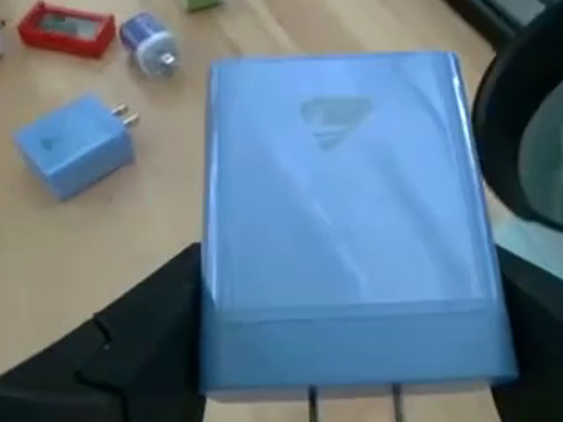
- How broad is the light blue block (inches)? Answer in JSON.
- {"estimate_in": 1.6}
- Estimate depth: the light blue block. In inches, please. Answer in JSON.
- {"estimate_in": 3.4}
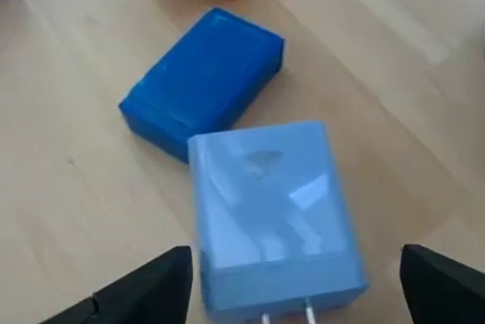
- How broad is the blue block (inches)? Answer in JSON.
- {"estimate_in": 1.5}
- Estimate depth: the blue block. In inches, please. Answer in JSON.
- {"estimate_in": 5.8}
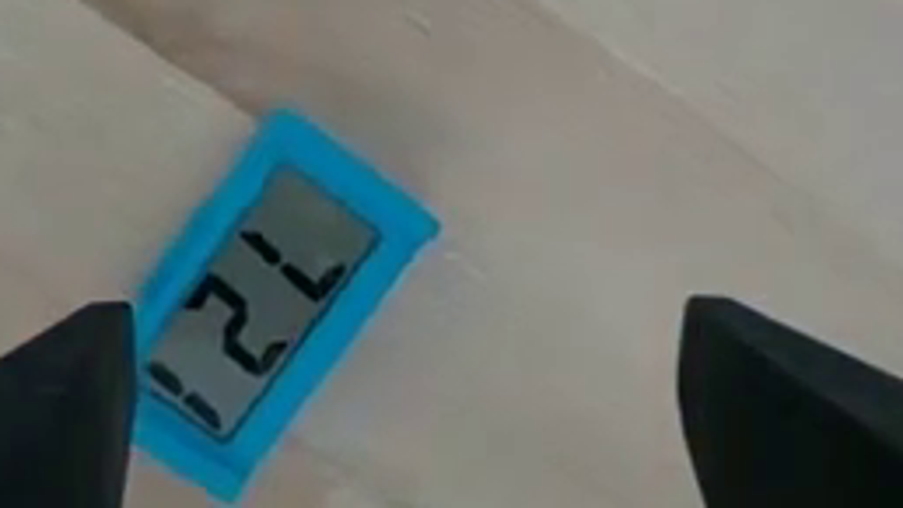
- How broad is the digital display (inches)? Answer in JSON.
- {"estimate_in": 1.4}
- Estimate depth: the digital display. In inches, please. Answer in JSON.
- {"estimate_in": 7.8}
